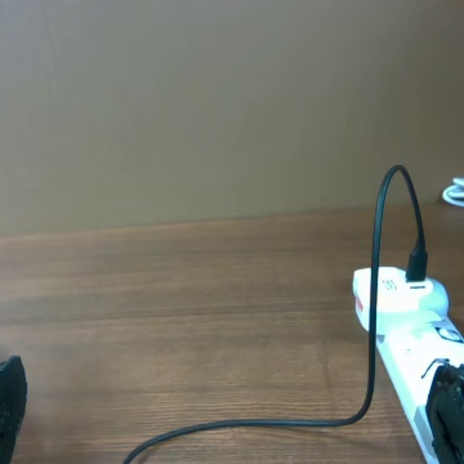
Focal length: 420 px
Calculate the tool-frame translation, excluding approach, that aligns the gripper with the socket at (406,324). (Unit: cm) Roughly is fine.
14 cm to the right, then 13 cm down.

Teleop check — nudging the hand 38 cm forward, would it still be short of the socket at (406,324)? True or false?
False.

